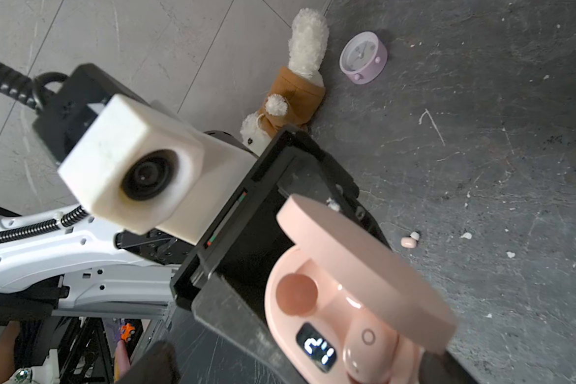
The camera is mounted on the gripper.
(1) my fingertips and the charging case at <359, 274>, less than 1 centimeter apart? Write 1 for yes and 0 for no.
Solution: 0
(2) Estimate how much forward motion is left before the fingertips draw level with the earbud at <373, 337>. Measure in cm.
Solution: 0.7 centimeters.
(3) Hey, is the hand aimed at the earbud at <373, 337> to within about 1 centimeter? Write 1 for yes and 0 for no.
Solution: 0
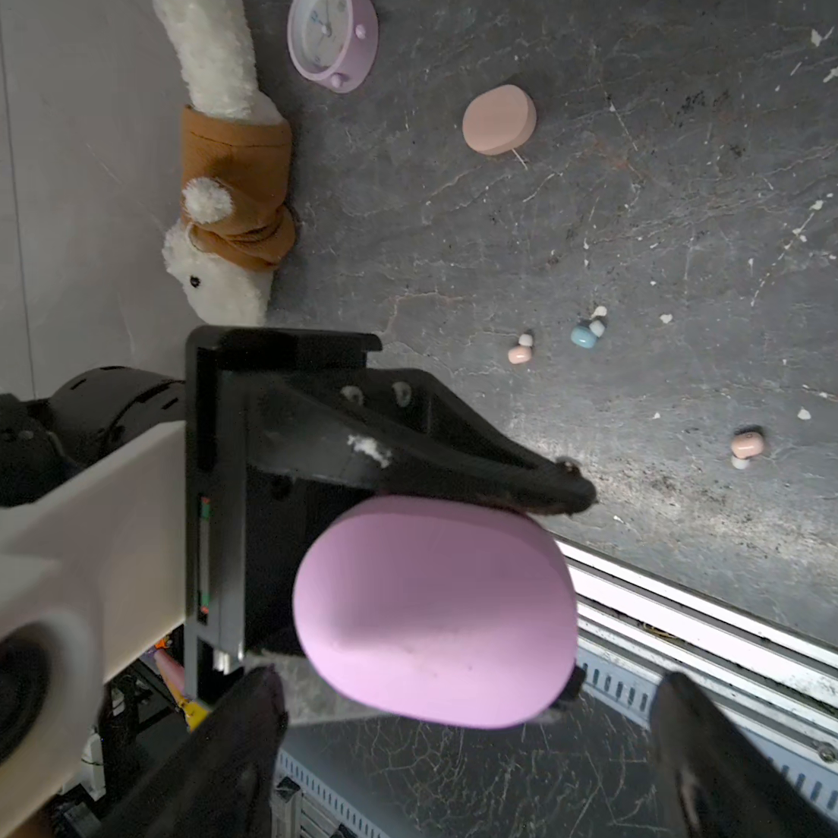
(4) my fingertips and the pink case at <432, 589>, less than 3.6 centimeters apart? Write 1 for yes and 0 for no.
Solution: 1
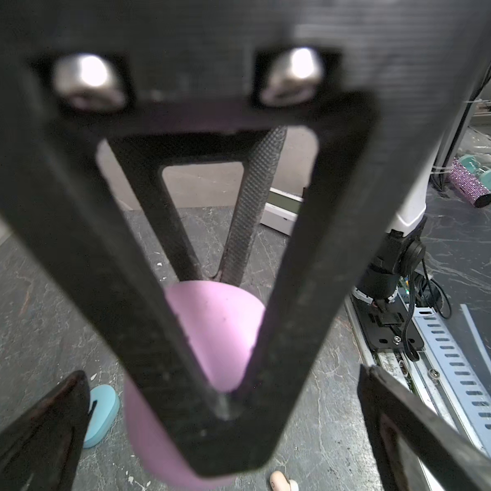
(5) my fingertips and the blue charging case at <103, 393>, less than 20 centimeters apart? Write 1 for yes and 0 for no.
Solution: 0
